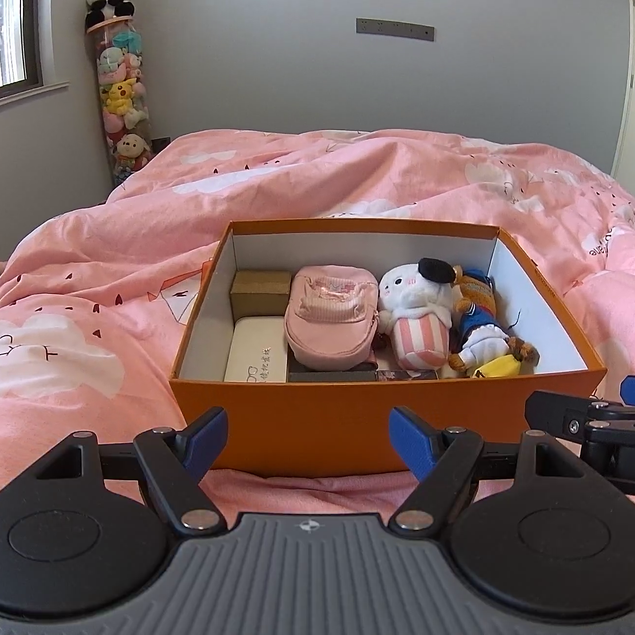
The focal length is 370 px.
**Determine the physical width of the pink pouch at x=332, y=303.**
0.085 meters

**Work out whether the pink pouch at x=332, y=303 or the orange box is the more distant one.**
the pink pouch

